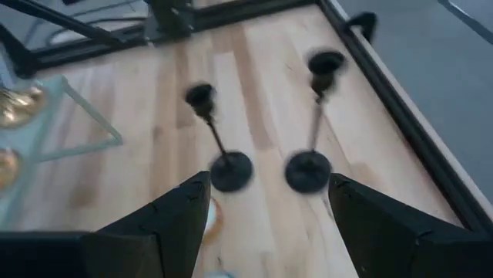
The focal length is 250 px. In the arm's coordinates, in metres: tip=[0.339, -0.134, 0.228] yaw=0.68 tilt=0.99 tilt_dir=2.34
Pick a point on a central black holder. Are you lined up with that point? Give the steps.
Central black holder: at (309, 169)
Where the gripper would land if lowered vertically: (281, 270)
Offset right in the picture ≈ 0.049 m
Offset up in the picture ≈ 0.125 m
Picture right, in the arm's axes = (cos(yaw), sin(yaw)) = (cos(0.68), sin(0.68)) = (0.778, 0.629)
Picture up, in the arm's axes = (-sin(yaw), cos(yaw)) = (-0.629, 0.778)
Move = offset right * picture right + offset up * picture up = 0.049 * (0.778, 0.629) + 0.125 * (-0.629, 0.778) = (-0.041, 0.128) m
Target = tip + move = (0.339, -0.134) + (-0.041, 0.128) = (0.298, -0.006) m
Length of the move = sqrt((-0.041)^2 + 0.128^2) = 0.134 m
Lined up (within 0.02 m)? 0.134 >= 0.02, so no
